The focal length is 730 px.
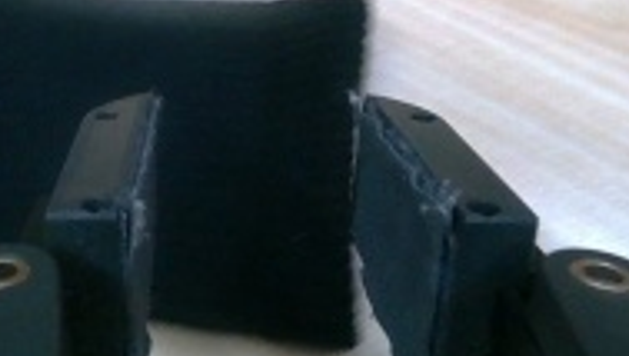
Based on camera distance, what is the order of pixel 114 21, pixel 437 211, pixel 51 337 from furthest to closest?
1. pixel 114 21
2. pixel 437 211
3. pixel 51 337

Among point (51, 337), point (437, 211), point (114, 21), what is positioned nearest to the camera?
point (51, 337)

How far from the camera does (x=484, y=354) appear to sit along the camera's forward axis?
0.271 ft

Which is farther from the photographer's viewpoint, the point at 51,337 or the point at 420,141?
the point at 420,141

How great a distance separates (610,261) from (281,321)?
67mm

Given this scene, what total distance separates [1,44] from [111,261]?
0.103 meters

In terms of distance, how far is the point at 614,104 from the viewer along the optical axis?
163mm

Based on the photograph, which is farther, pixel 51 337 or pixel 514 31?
pixel 514 31

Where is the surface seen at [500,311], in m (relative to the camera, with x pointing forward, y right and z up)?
(0.081, 0.019, -0.014)

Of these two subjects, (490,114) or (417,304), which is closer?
(417,304)

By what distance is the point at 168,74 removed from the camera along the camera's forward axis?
0.504ft

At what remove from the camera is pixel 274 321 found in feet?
0.438

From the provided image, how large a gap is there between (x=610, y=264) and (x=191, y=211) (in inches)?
3.03

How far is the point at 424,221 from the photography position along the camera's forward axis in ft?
0.270

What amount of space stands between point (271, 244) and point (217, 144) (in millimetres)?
24

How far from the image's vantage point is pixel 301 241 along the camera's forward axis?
13.2cm

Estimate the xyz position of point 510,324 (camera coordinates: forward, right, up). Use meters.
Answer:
(0.080, 0.020, -0.015)

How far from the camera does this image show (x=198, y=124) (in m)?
0.146

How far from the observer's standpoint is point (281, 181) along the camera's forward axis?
0.455ft

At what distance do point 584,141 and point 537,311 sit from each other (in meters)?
0.093

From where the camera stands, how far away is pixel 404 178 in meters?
0.088

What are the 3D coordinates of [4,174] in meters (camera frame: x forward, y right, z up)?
(0.139, -0.063, 0.000)

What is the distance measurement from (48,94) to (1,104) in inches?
0.41
